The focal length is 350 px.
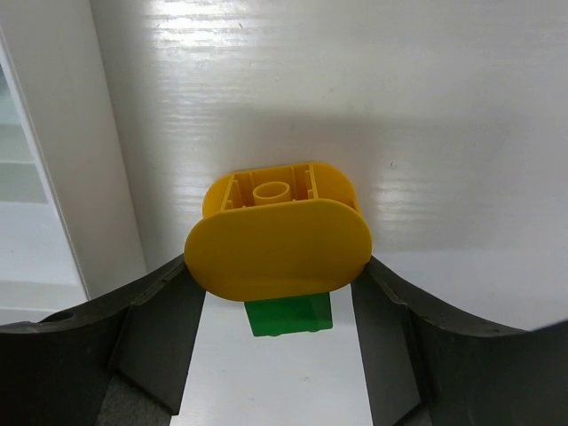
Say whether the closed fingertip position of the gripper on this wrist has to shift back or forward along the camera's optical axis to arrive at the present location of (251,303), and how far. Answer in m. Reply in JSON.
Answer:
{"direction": "back", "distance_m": 0.024}

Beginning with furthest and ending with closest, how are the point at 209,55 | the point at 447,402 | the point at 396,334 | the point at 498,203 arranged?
the point at 498,203, the point at 209,55, the point at 396,334, the point at 447,402

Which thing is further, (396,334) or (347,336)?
(347,336)

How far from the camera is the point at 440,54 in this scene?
0.370 feet

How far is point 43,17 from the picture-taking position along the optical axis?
92 millimetres

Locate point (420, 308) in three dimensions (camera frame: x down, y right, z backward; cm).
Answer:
(2.3, 3.1, -8.3)

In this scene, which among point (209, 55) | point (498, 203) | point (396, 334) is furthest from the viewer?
point (498, 203)

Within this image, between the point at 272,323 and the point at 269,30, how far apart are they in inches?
4.02

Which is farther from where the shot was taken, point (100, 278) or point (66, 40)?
point (100, 278)

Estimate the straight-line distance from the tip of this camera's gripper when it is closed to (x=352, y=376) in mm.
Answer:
93

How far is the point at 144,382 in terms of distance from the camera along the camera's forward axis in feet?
0.28

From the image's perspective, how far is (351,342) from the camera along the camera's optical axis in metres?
0.18

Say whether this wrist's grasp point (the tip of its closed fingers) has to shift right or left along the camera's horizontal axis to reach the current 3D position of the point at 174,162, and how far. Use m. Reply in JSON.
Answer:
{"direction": "left", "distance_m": 0.040}

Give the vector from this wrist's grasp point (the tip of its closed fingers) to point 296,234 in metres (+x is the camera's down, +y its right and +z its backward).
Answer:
(-0.011, 0.007, 0.038)

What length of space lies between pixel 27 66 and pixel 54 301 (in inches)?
4.93

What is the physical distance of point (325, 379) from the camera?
19.4 centimetres

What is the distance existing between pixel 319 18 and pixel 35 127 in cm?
8.8

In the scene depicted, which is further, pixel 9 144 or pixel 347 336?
pixel 347 336

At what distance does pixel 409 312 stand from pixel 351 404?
153 millimetres

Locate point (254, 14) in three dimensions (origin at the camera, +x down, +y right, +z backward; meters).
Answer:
(-0.062, -0.012, -0.110)

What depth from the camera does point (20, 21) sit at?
0.280ft

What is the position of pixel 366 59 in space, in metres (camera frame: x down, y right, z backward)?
(-0.050, 0.025, -0.115)

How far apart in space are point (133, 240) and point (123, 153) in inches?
1.48

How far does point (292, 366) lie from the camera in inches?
7.46

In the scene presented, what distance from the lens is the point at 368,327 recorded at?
0.369 ft

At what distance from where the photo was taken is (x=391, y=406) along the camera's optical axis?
0.288 feet

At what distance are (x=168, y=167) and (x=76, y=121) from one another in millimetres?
36
